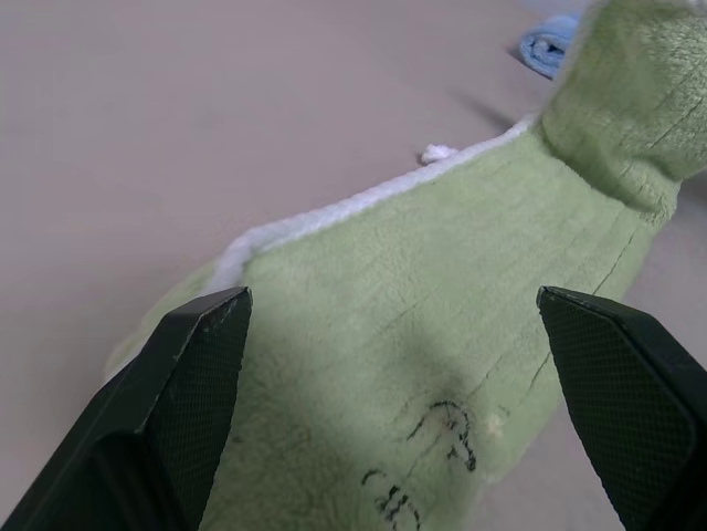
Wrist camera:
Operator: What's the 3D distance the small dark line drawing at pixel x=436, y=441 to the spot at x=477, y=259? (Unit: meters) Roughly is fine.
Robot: 0.08m.
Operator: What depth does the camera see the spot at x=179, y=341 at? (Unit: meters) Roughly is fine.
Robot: 0.07m.
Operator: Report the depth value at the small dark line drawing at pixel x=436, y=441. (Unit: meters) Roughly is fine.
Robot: 0.12m.
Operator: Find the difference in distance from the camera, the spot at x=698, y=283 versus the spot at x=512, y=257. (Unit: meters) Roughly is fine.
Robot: 0.06m.
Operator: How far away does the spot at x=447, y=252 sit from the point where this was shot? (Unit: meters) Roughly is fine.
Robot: 0.17m.
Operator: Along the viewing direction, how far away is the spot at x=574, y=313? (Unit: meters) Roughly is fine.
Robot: 0.09m.
